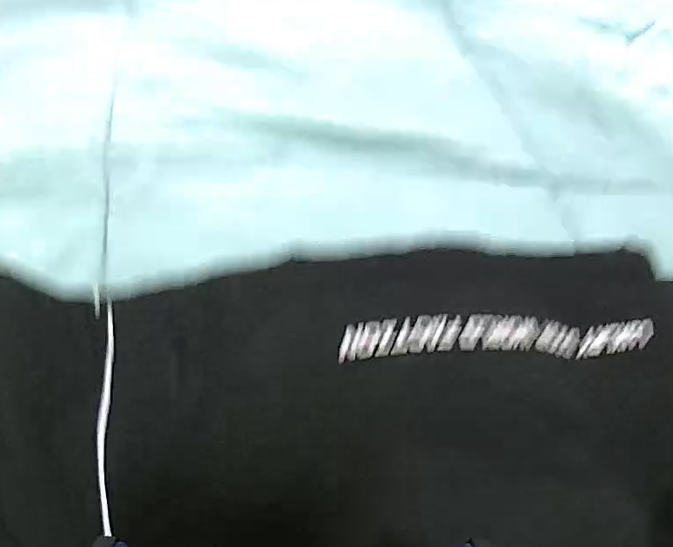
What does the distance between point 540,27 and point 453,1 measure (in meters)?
0.123

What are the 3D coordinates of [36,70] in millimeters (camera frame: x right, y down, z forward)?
(-297, -227, 468)

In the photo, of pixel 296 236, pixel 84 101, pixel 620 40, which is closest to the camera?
pixel 296 236

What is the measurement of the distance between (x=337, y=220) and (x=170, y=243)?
0.118 m

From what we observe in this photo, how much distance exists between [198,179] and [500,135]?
277mm

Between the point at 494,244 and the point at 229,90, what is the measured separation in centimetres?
26.5

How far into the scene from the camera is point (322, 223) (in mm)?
385

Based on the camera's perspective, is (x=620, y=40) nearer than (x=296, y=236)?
No

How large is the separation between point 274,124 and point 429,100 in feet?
0.515

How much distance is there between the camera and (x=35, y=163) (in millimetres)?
389

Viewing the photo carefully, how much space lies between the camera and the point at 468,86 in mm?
528

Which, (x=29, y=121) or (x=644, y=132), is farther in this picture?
(x=644, y=132)

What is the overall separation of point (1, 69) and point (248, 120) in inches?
11.65

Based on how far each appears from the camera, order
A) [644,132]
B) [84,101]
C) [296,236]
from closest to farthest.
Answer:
[296,236] → [84,101] → [644,132]

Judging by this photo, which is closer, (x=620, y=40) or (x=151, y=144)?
(x=151, y=144)

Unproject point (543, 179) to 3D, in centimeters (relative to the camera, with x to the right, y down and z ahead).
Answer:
(18.5, -9.1, 45.7)

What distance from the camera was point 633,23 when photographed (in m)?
0.733

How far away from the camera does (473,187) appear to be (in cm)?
43.3

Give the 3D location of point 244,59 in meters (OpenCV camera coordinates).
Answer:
(-0.085, -0.216, 0.500)

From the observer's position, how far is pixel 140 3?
0.554 metres

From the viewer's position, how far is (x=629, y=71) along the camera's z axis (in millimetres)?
638

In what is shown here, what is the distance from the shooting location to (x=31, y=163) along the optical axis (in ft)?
1.277

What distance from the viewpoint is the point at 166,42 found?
1.671 feet
